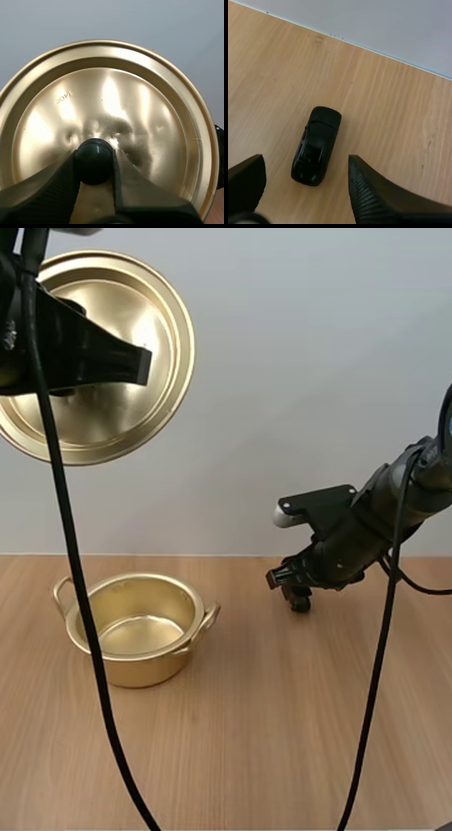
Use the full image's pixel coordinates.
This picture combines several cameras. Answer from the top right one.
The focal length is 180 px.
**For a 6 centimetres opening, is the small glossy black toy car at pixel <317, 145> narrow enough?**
yes

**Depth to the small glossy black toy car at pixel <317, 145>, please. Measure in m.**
0.145 metres

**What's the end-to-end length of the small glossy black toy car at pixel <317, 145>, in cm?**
6.6 centimetres

